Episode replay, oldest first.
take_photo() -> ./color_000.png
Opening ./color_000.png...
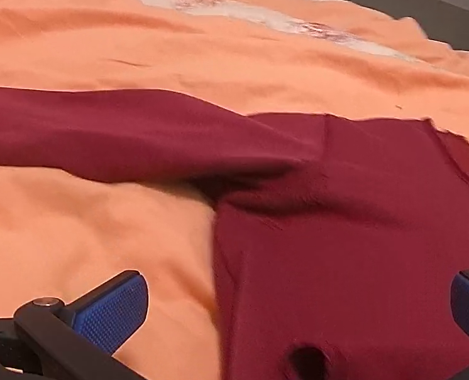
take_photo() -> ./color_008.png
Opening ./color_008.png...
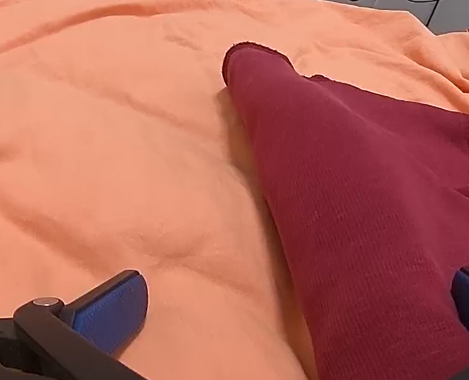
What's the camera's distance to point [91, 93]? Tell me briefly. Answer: Point [91, 93] has a depth from the camera of 26.6 cm.
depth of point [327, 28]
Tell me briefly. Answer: The z-distance from the camera to point [327, 28] is 55.5 cm.
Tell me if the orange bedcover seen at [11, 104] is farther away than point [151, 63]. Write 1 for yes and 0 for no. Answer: 0
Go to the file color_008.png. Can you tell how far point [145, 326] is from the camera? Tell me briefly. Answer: The estimated depth of point [145, 326] from the camera is 14.9 cm.
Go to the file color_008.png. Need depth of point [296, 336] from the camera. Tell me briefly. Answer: Point [296, 336] is at a depth of 16.4 cm.
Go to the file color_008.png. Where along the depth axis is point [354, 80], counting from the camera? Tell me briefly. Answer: The z-distance from the camera to point [354, 80] is 41.8 cm.
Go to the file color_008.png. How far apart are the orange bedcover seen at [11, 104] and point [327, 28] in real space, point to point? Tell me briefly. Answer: Measured point to point, the orange bedcover seen at [11, 104] and point [327, 28] are 43.3 cm apart.
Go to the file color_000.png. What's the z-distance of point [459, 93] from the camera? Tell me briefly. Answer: Point [459, 93] appears at a camera distance of 54.0 cm.
